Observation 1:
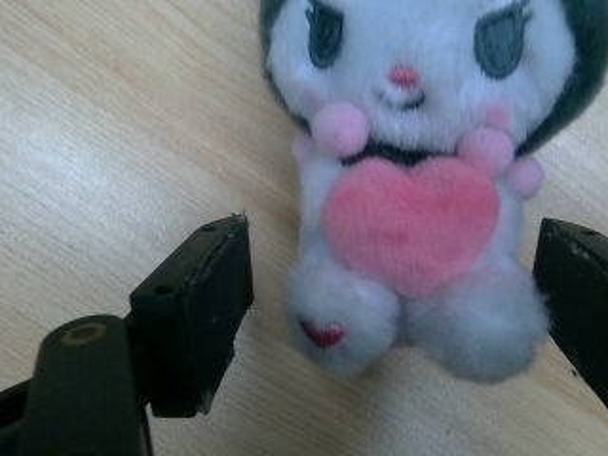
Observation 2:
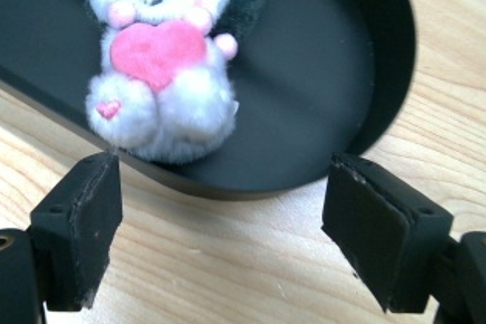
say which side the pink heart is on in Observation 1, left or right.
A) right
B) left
A
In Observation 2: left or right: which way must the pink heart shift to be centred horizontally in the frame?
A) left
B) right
B
